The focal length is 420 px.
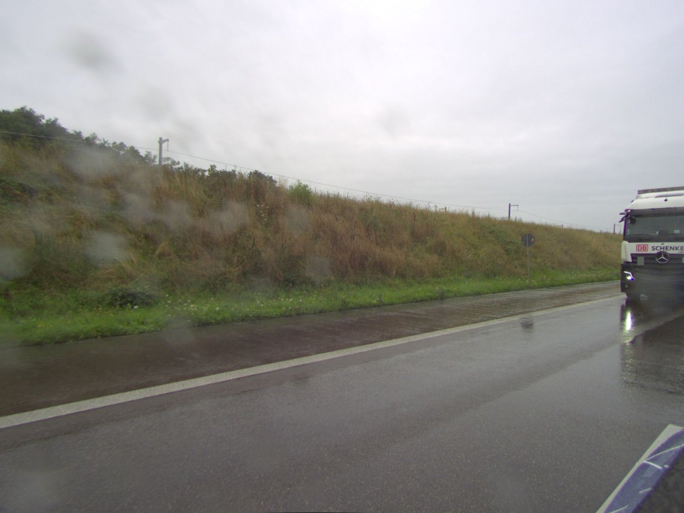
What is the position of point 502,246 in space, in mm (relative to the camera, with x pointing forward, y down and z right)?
(28093, -612, 10316)

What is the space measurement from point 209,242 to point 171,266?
82.7 inches

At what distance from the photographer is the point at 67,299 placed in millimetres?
9377

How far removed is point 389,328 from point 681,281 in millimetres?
9885

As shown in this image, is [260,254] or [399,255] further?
[399,255]

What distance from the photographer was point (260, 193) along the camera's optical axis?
19791 mm

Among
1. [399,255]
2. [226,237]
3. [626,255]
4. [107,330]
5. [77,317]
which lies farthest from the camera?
[399,255]

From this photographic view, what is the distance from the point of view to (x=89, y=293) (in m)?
9.89

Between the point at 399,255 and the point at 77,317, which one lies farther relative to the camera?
the point at 399,255

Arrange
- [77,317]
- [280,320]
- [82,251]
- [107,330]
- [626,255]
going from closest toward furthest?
[107,330] → [77,317] → [280,320] → [82,251] → [626,255]

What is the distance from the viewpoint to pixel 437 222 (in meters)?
27.1

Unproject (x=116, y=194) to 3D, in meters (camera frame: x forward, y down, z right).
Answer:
(14.26, -2.07, -7.81)

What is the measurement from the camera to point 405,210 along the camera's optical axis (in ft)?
85.4

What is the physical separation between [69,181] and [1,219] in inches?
136

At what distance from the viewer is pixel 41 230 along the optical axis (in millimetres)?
10853

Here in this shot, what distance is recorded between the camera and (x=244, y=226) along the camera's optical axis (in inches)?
626

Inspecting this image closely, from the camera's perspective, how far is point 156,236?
13.2m

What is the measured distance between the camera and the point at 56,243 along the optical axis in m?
10.2

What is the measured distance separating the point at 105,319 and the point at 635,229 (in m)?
16.4

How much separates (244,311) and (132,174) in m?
9.58

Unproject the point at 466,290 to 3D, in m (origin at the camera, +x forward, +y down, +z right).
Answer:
(15.99, 1.22, 4.57)

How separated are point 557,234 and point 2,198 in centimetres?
4040

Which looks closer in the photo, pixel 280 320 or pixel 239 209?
pixel 280 320
